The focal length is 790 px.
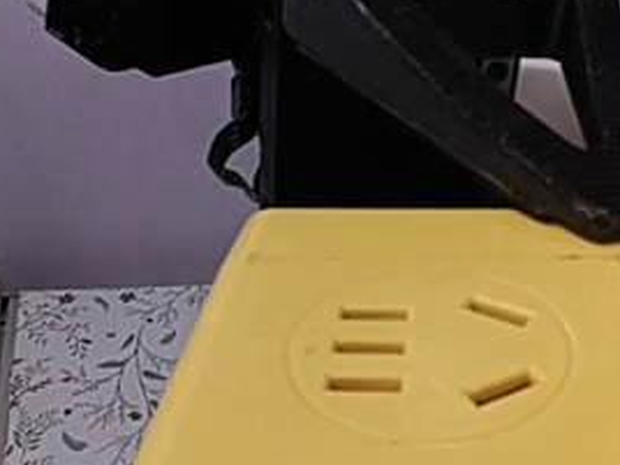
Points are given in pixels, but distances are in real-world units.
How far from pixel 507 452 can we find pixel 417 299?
0.03 metres

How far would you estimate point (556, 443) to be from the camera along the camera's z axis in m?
0.07

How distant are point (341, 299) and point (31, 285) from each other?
81.7 centimetres

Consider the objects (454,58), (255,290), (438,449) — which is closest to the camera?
(438,449)

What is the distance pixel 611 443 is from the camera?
0.07 metres

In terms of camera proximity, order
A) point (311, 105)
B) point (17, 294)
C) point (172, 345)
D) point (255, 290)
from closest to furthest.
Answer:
point (255, 290), point (311, 105), point (172, 345), point (17, 294)

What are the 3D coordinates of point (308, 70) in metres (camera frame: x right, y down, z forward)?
(0.000, -0.032, 0.157)

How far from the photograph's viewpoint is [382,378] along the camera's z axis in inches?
3.14

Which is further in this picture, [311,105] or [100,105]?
[100,105]

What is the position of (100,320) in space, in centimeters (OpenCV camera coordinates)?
(-20.6, 8.7, 75.7)

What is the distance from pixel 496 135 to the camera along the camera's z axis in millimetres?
109

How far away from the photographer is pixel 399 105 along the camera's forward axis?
0.12 m

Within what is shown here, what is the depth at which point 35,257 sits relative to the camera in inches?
32.71

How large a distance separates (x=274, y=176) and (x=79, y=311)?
64.8 cm

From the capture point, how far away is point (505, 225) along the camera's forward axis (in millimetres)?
104

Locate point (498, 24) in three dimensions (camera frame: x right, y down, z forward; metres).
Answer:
(0.035, -0.039, 0.143)

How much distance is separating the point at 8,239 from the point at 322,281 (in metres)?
0.79

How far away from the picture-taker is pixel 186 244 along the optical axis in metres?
0.86

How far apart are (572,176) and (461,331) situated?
0.03 m

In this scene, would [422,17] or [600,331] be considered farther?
[422,17]

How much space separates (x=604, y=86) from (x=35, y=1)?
0.824 ft

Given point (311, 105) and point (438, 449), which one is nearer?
point (438, 449)

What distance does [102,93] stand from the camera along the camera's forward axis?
2.520 feet
